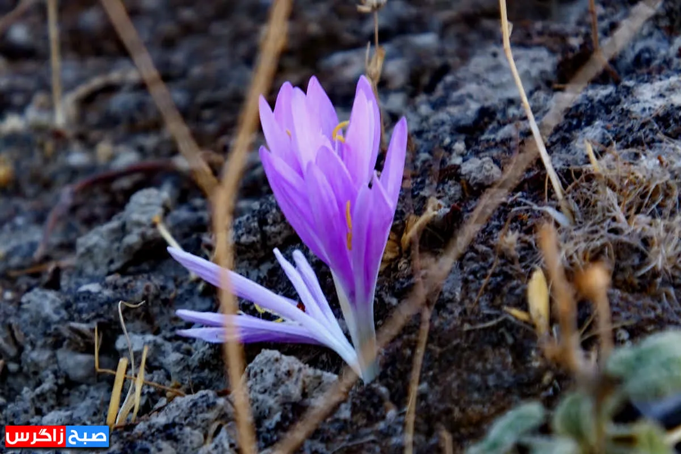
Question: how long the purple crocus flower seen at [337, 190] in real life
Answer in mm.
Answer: ~71 millimetres.

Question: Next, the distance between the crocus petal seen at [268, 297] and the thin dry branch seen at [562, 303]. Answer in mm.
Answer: ~88 millimetres.

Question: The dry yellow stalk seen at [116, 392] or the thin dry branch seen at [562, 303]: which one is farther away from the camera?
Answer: The dry yellow stalk.

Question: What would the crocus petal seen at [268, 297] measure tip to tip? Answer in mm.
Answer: ~51 millimetres.

